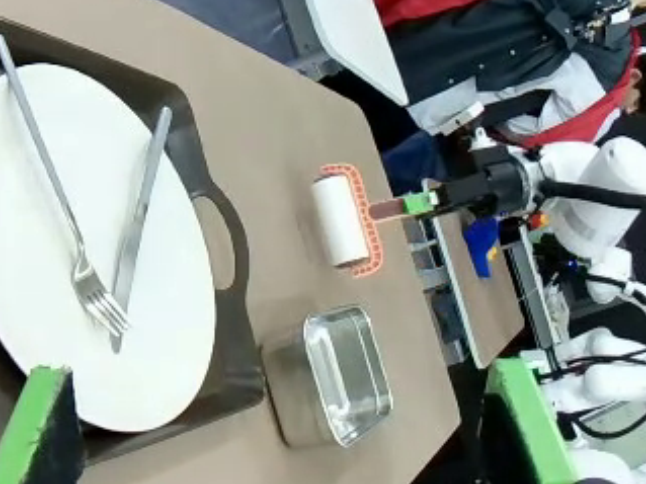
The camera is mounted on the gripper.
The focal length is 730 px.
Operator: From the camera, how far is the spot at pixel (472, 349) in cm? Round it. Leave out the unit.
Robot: 207
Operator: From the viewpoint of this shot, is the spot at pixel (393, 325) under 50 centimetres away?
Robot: no
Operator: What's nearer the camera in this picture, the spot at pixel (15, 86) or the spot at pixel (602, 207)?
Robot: spot at pixel (15, 86)
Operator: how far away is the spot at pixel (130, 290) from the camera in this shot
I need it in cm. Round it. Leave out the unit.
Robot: 51
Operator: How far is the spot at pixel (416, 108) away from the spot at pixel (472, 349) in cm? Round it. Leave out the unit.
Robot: 72
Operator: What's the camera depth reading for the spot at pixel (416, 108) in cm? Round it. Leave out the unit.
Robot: 212
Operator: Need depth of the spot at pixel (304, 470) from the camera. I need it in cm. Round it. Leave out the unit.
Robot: 68
